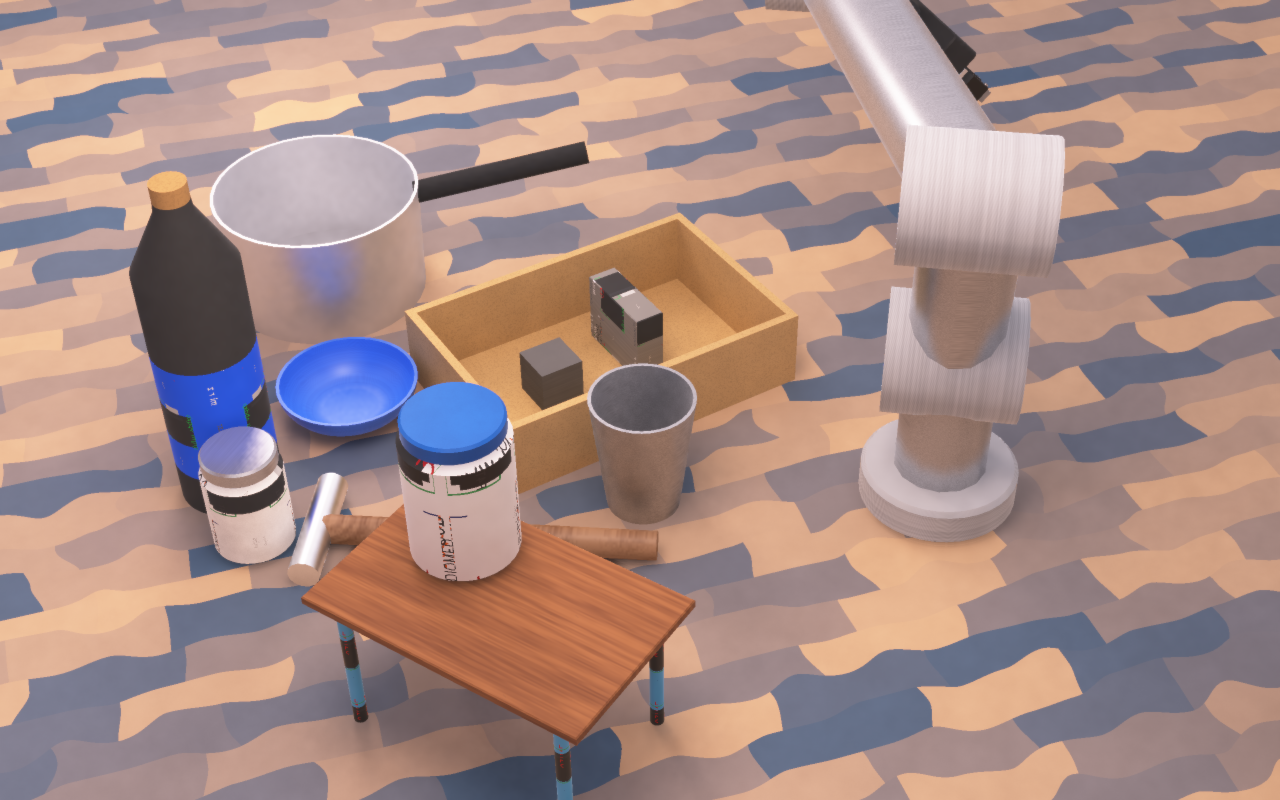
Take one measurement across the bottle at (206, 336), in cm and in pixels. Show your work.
Actual size ~ 8.6 cm
Edge pixels: (148, 351), (254, 325)
Size in pixels = sqrt((254 - 148)**2 + (351 - 325)**2) = 109 px
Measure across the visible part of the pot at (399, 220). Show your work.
Actual size ~ 17.2 cm
Edge pixels: (399, 152), (399, 318)
Size in pixels = 318 - 152 = 166 px
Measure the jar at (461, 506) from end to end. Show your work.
Actual size ~ 14.3 cm
Edge pixels: (448, 382), (470, 580)
Size in pixels = sqrt((470 - 448)**2 + (580 - 382)**2) = 199 px
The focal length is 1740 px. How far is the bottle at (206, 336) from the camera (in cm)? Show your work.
Distance = focal length * actual size / size in pixels = 1740 * 8.6 / 109 = 137.3 cm
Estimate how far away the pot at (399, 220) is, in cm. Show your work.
Distance = focal length * actual size / size in pixels = 1740 * 17.2 / 166 = 180.3 cm
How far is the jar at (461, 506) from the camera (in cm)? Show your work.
Distance = focal length * actual size / size in pixels = 1740 * 14.3 / 199 = 125.0 cm
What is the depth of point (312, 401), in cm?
160.7
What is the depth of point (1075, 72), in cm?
206.8
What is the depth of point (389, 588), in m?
1.246
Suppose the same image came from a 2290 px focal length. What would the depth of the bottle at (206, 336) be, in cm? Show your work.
Distance = focal length * actual size / size in pixels = 2290 * 8.6 / 109 = 180.7 cm
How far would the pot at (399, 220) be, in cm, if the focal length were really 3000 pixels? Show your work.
Distance = focal length * actual size / size in pixels = 3000 * 17.2 / 166 = 310.8 cm
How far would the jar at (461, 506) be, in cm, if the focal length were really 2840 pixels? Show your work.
Distance = focal length * actual size / size in pixels = 2840 * 14.3 / 199 = 204.1 cm
